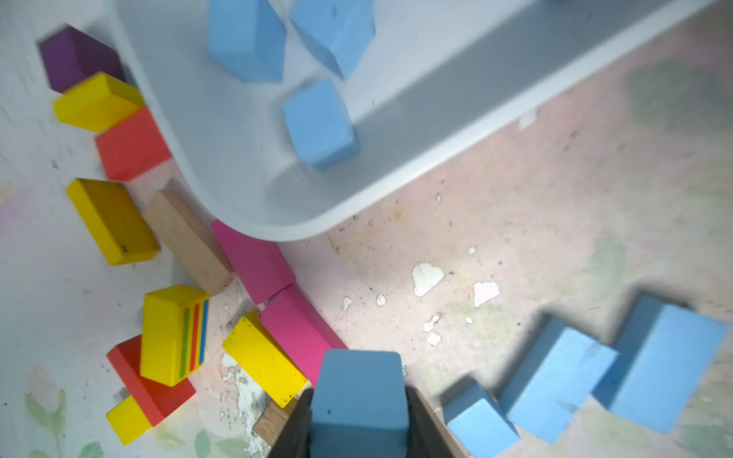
The distance from the camera to the yellow block located at (110, 215) is 185 millimetres.
Lengthwise, the blue cube located at (566, 363) comes in at around 62 millimetres.
When the wooden block located at (171, 218) and the blue cube located at (566, 363) are compared by camera distance, the farther is the wooden block.
The wooden block located at (171, 218) is approximately 31 millimetres in width.
